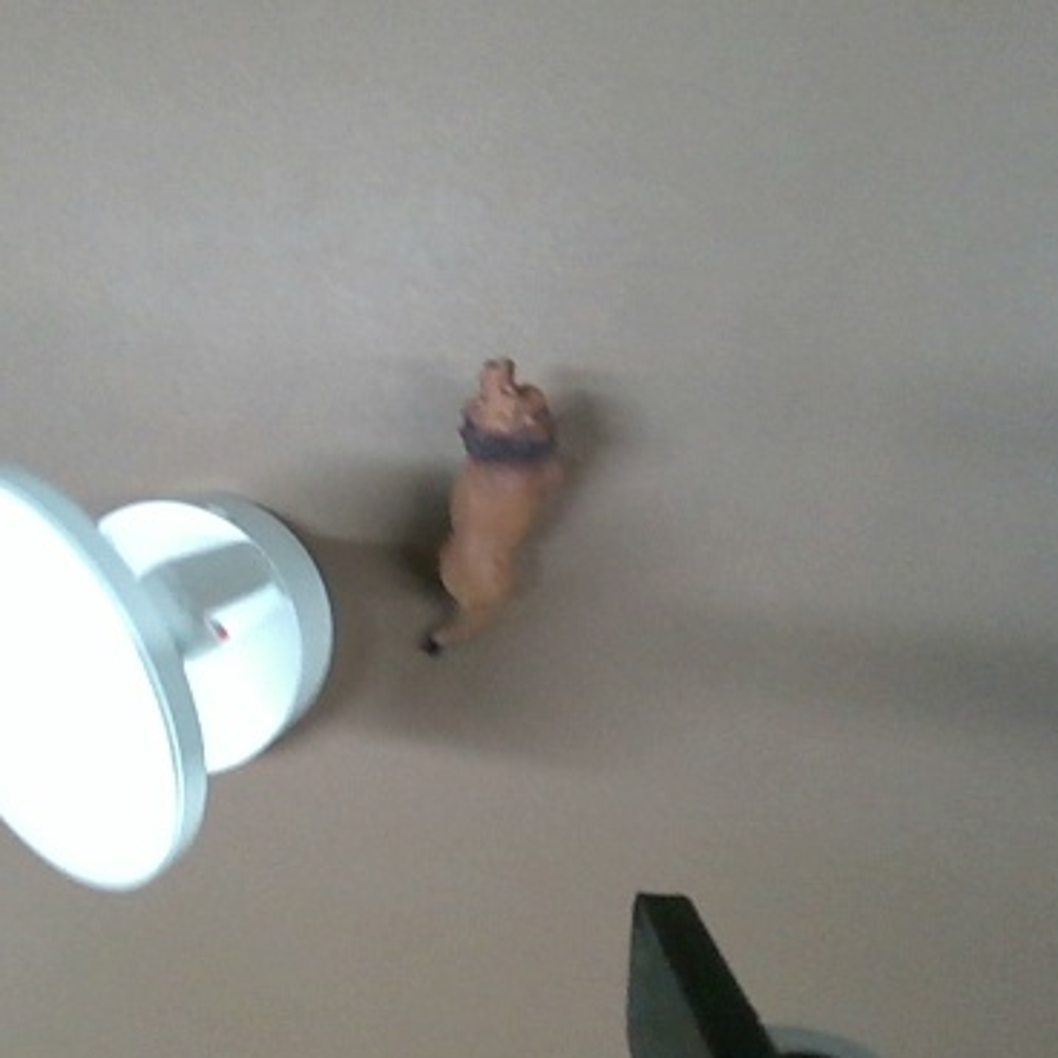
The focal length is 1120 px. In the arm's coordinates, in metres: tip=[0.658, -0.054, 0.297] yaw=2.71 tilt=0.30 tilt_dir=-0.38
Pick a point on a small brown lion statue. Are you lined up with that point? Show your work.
Small brown lion statue: pixel (510, 478)
Going straight down, the gripper lands at: (567, 612)
Offset right in the image: about -0.011 m
Offset up in the image: about 0.058 m
Image right, in the arm's axes = (cos(yaw), sin(yaw)) = (cos(2.71), sin(2.71)) = (-0.908, 0.418)
Image up, in the arm's axes = (-sin(yaw), cos(yaw)) = (-0.418, -0.908)
Move = offset right * image right + offset up * image up = -0.011 * (-0.908, 0.418) + 0.058 * (-0.418, -0.908) = (-0.014, -0.057) m
Goal = tip + move = (0.658, -0.054) + (-0.014, -0.057) = (0.644, -0.111) m
Length of the move = sqrt((-0.014)^2 + (-0.057)^2) = 0.059 m
Lined up (within 0.02 m)? 0.059 >= 0.02, so no
